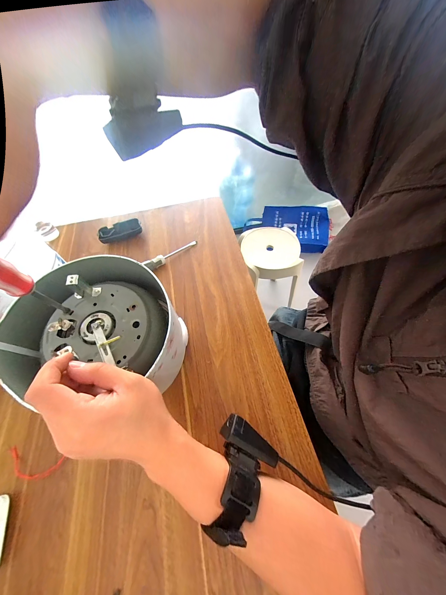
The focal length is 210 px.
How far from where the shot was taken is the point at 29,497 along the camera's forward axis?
0.293 metres

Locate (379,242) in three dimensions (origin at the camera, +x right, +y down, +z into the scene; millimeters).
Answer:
(126, -44, 169)

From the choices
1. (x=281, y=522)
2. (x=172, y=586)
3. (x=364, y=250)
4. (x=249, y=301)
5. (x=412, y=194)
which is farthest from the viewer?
(x=249, y=301)

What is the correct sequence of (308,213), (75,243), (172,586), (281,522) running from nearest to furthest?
(281,522) → (172,586) → (75,243) → (308,213)

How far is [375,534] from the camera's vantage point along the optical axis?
192 mm

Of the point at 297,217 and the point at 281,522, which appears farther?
the point at 297,217

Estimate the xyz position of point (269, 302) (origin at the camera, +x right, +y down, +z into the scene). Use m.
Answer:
(0.278, 0.030, 1.263)

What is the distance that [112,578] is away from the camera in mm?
248

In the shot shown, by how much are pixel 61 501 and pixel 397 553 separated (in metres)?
0.396

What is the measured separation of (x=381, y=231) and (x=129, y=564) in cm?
45.3

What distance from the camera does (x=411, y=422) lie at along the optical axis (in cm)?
19.7

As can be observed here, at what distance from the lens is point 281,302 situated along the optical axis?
1.259 meters

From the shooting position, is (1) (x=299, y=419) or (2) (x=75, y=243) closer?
(1) (x=299, y=419)

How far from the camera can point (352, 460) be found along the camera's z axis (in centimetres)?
35.6

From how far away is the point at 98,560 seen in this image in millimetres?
256

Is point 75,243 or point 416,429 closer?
point 416,429

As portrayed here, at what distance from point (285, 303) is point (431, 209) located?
3.745 ft

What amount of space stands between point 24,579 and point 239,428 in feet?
1.043

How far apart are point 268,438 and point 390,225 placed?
0.312 meters

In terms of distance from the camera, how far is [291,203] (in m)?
1.483

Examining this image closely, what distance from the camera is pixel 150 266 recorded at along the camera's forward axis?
486 mm

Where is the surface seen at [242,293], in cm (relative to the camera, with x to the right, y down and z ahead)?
(4.3, -1.0, 45.3)

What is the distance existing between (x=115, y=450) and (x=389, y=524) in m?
0.251
